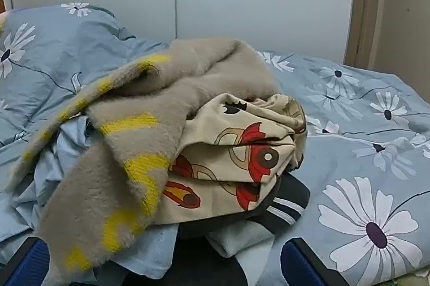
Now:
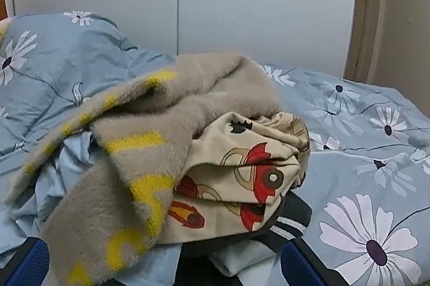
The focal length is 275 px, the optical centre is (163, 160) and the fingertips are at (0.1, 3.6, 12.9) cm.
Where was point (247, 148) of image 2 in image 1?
[241, 128]
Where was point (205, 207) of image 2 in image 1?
[200, 186]
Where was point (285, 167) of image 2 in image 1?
[281, 147]
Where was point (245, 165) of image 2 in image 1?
[240, 144]
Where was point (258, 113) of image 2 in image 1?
[253, 94]
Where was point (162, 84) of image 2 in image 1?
[155, 66]
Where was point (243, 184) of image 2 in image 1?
[238, 164]
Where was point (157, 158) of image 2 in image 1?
[150, 138]
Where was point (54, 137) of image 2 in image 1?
[51, 123]
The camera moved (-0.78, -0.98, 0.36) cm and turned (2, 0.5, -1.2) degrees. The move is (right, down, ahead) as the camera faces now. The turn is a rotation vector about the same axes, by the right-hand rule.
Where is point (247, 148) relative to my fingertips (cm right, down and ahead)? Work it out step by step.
Same point in image 1: (241, 128)
Lens distortion: small
With the camera's turn undone = (241, 128) rotated by (-2, -0.5, 1.2) degrees = (239, 139)
Parallax in y = 139 - 148 = -9 px, too small to triangulate
Depth by eye ~ 28.0 cm
Right of the camera ~ 8.8 cm
Down from the camera ~ -1.3 cm
From the fingertips = (right, down, depth) - fingertips = (8.8, -1.3, 28.0) - (0.1, 3.6, 12.9) = (8.7, -4.9, 15.1) cm
Would closing now pinch that exact spot? no
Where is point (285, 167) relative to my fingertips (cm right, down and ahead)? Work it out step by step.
Same point in image 1: (281, 147)
Lens distortion: too large to triangulate
Depth by eye ~ 27.4 cm
Right of the camera ~ 13.1 cm
Down from the camera ~ 0.7 cm
From the fingertips = (right, down, depth) - fingertips = (13.1, 0.7, 27.4) - (0.1, 3.6, 12.9) = (13.0, -2.9, 14.5) cm
Would closing now pinch that exact spot? no
